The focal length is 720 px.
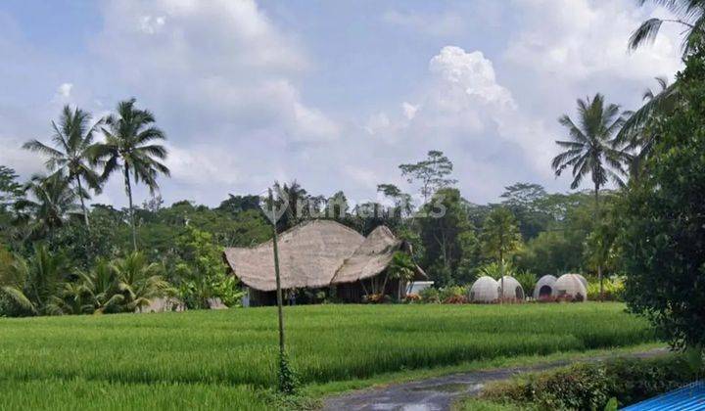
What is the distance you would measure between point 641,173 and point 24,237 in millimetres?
37176

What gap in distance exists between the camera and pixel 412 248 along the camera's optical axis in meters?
45.0

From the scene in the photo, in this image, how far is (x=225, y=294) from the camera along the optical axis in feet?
124

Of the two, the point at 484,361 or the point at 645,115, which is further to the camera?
the point at 645,115

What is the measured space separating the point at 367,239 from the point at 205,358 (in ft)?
108

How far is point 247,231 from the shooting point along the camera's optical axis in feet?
185

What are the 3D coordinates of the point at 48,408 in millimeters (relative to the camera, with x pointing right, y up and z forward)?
(-3056, -2042, 7242)

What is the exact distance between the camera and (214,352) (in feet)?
39.2

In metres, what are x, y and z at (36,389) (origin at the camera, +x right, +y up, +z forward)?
(-3.73, -2.18, 8.51)

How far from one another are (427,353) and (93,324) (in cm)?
1375

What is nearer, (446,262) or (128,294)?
(128,294)

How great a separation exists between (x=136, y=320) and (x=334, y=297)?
1860 centimetres

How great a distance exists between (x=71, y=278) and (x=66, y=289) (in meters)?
2.64

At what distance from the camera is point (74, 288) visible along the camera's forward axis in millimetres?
34094

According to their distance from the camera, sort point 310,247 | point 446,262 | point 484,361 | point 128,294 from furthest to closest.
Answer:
1. point 446,262
2. point 310,247
3. point 128,294
4. point 484,361

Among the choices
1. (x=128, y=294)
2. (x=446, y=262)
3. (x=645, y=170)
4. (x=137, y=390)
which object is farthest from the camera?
(x=446, y=262)

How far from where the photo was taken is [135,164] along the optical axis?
38.0 m

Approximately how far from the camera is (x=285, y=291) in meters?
41.2

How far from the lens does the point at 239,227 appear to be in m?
56.4

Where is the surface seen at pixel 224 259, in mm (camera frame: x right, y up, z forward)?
(-7300, -3105, 41156)

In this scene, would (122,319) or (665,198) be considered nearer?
(665,198)

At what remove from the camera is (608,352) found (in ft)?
46.3

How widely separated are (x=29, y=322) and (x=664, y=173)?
22215mm
